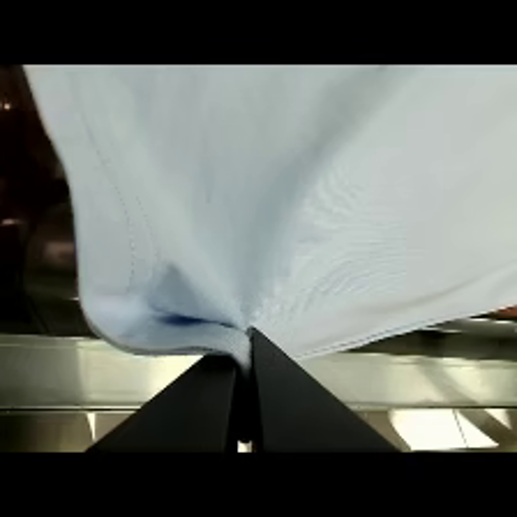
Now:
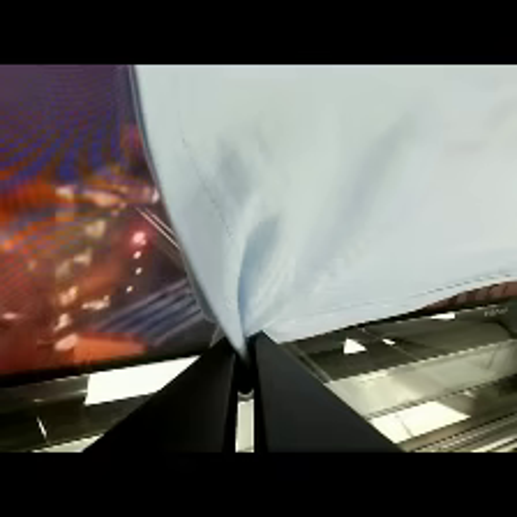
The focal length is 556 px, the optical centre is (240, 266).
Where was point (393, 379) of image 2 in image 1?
[416, 372]
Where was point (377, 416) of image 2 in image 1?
[397, 410]
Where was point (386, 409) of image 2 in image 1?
[407, 404]
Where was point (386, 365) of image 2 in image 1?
[409, 354]
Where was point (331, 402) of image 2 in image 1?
on the gripper
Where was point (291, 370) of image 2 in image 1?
on the gripper
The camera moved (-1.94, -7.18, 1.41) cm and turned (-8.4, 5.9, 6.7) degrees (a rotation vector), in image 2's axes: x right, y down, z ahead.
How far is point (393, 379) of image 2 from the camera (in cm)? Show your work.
Match in image 1: (416, 372)
Lens distortion: small
With the camera's turn undone = (416, 372) rotated by (8.4, -5.9, -6.7) degrees = (359, 271)
Disparity in y = 271 - 379 = -108 px
Pixels from centre = 271 - 266 = 5 px
Depth = (focal length * move down - pixels from centre * move ahead) / disparity = (556 * (-7.18) - 5 * 1.41) / (-108) = (-3992.08 - 7.05) / (-108) = -3999.13 / (-108) = 37.0 cm
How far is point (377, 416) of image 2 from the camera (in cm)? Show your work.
Match in image 1: (397, 410)
Lens distortion: small
With the camera's turn undone = (397, 410) rotated by (8.4, -5.9, -6.7) degrees = (344, 308)
Disparity in y = 308 - 416 = -108 px
Pixels from centre = 308 - 266 = 42 px
Depth = (focal length * move down - pixels from centre * move ahead) / disparity = (556 * (-7.18) - 42 * 1.41) / (-108) = (-3992.08 - 59.22) / (-108) = -4051.3 / (-108) = 37.5 cm
